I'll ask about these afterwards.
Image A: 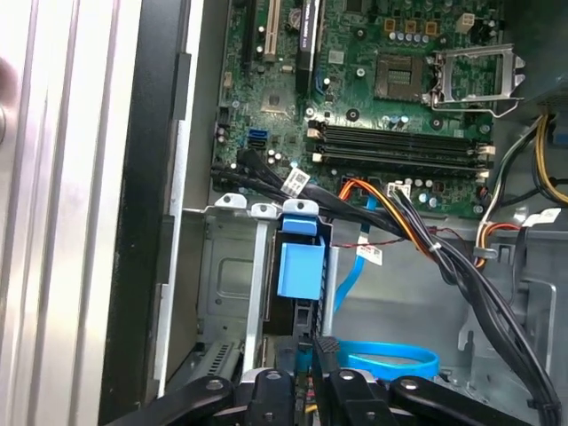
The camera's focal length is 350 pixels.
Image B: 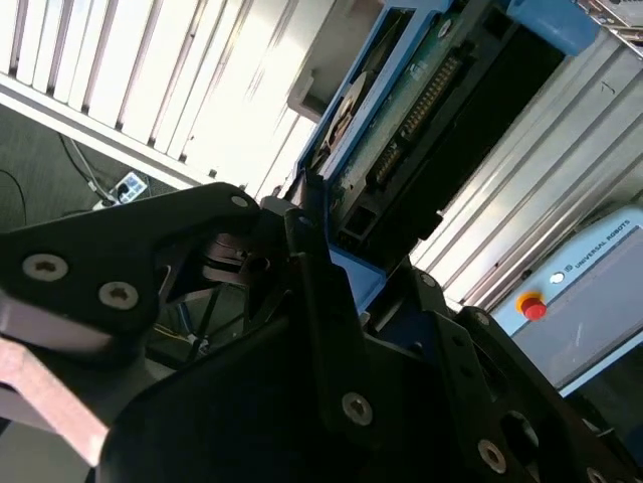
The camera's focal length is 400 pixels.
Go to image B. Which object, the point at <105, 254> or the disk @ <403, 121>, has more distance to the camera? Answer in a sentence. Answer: The disk @ <403, 121> is farther.
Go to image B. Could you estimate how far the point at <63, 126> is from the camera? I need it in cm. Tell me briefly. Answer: Maybe 46.7 cm.
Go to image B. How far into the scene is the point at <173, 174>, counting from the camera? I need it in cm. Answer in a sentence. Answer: Its depth is about 50.1 cm.
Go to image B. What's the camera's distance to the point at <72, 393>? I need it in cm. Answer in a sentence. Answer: The depth is 6.1 cm.
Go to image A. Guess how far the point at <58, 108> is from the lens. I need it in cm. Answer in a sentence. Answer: The point at <58, 108> sits about 33.8 cm away.
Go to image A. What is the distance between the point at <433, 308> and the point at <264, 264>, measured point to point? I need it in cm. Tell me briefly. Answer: Around 22.1 cm.
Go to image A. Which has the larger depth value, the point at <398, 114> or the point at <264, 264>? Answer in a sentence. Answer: The point at <398, 114> sits farther back.
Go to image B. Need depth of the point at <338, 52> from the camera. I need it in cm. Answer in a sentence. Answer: Its depth is about 41.6 cm.
